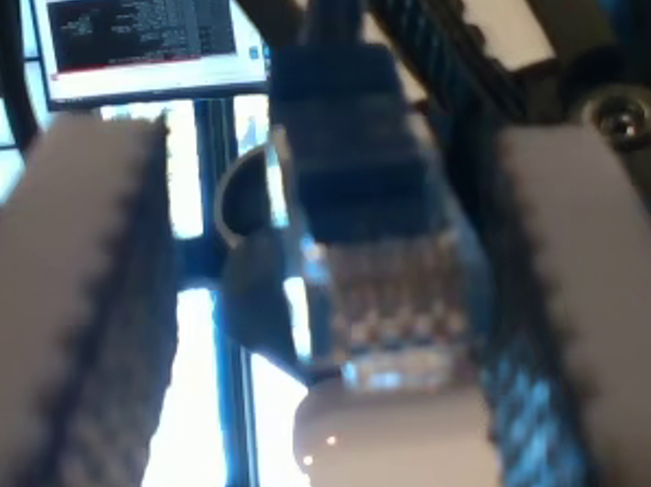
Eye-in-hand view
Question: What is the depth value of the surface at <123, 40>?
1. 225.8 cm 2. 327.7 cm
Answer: 1. 225.8 cm

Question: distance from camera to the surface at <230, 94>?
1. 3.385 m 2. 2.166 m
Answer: 2. 2.166 m

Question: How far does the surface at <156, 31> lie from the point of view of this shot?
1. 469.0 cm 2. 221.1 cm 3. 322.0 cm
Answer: 2. 221.1 cm

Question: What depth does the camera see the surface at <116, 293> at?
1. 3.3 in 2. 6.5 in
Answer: 1. 3.3 in

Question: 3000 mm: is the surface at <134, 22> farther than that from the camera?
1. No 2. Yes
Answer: 1. No

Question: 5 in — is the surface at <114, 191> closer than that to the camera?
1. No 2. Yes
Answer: 2. Yes

